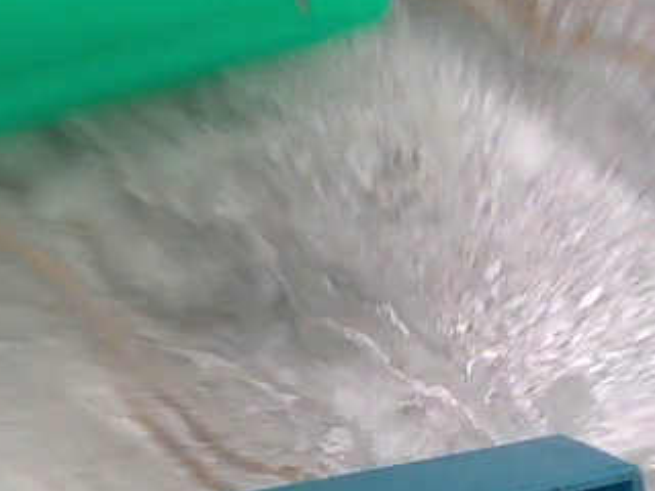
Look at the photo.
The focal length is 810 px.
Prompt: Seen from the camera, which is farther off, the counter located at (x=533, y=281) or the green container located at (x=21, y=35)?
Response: the counter

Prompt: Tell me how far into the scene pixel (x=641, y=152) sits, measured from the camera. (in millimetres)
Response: about 176 millimetres

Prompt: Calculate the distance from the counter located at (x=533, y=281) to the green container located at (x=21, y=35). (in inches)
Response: about 4.3 inches

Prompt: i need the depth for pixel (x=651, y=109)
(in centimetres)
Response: about 17.7 centimetres

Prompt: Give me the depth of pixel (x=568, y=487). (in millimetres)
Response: about 80 millimetres

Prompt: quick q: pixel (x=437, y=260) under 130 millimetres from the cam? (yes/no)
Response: no

